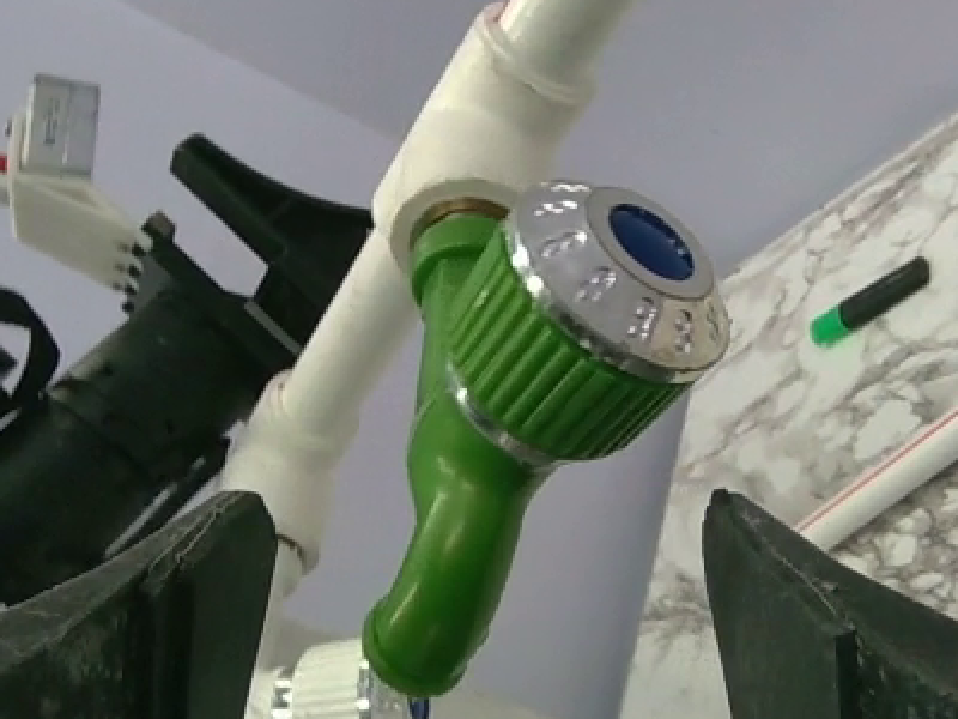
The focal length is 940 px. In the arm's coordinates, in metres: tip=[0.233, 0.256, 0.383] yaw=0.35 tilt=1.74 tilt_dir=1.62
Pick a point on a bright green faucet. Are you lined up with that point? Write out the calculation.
Bright green faucet: at (573, 312)
Going straight down, the gripper lands at: (483, 520)
Error right in the picture ≈ 0.040 m
Error up in the picture ≈ -0.005 m, ignoring height (the point only appears above the landing spot because of the viewpoint)
Picture right, in the arm's axes = (cos(yaw), sin(yaw)) = (cos(0.35), sin(0.35)) = (0.939, 0.343)
Picture up, in the arm's axes = (-sin(yaw), cos(yaw)) = (-0.343, 0.939)
Move = error right · picture right + error up · picture up = 0.040 · (0.939, 0.343) + (-0.005) · (-0.343, 0.939) = (0.039, 0.009) m
Goal = tip + move = (0.233, 0.256) + (0.039, 0.009) = (0.272, 0.265) m
Length of the move = √(0.039² + 0.009²) = 0.040 m
Lined up (within 0.02 m)? 0.040 ≥ 0.02, so no
